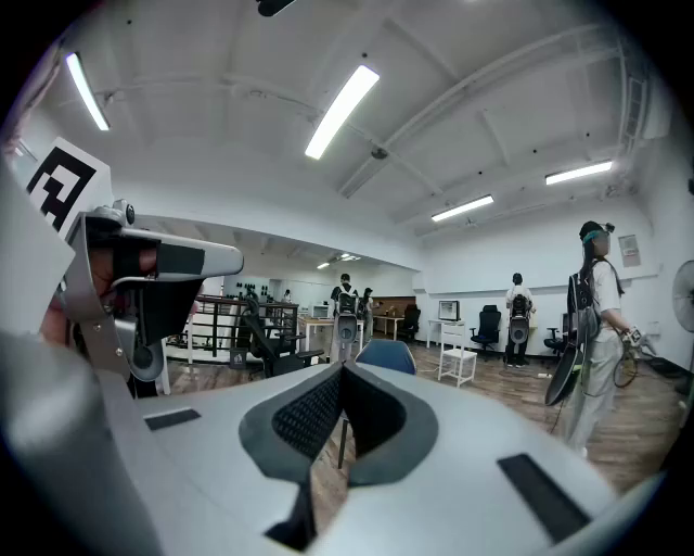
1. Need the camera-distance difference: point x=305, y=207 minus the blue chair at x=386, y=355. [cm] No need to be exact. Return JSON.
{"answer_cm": 161}
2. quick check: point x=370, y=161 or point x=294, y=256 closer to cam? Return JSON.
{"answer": "point x=370, y=161"}
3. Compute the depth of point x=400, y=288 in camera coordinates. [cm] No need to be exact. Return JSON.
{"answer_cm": 509}
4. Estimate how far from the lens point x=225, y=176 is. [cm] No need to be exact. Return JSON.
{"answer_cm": 201}
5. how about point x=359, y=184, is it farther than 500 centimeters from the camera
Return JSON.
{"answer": false}
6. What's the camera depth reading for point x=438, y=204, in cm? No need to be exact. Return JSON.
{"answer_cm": 299}
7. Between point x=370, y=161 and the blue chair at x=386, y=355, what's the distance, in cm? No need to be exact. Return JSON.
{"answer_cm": 266}
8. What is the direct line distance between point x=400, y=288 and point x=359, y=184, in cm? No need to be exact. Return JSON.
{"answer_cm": 344}
